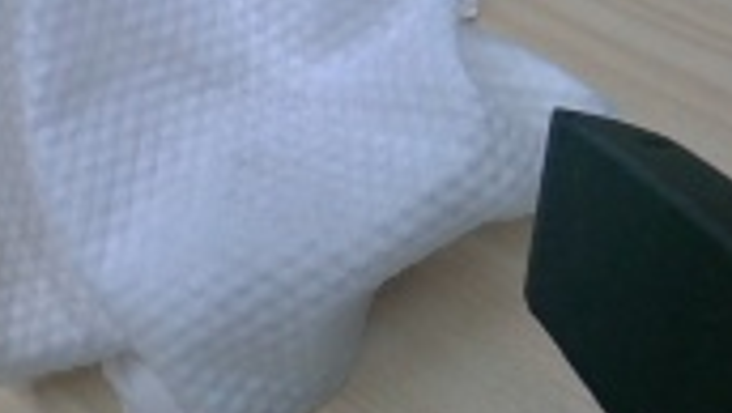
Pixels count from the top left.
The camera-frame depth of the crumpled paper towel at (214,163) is 6.1 inches.
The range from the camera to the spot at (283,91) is 6.5 inches.
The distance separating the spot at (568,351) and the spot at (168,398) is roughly 2.9 inches.
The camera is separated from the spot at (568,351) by 4.0 inches.
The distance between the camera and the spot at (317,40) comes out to 6.5 inches.
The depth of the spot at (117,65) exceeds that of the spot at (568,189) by 2.1 inches.
